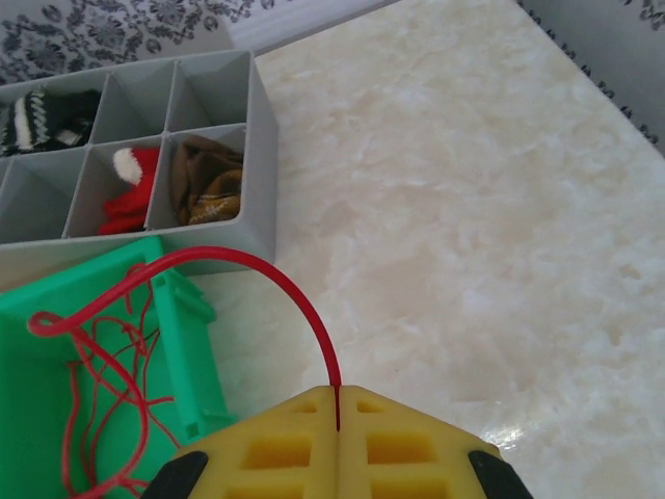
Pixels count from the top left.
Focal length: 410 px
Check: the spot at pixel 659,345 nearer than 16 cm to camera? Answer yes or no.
no

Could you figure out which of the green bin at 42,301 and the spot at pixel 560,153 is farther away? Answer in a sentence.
In this photo, of the green bin at 42,301 and the spot at pixel 560,153, the more distant one is the spot at pixel 560,153.

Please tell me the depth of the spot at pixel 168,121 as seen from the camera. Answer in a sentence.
From where the picture was taken, the spot at pixel 168,121 is about 29.5 cm away.

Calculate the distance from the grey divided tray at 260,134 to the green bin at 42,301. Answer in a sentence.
distance from the grey divided tray at 260,134 to the green bin at 42,301 is roughly 18.6 cm

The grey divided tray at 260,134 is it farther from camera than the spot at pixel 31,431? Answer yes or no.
yes

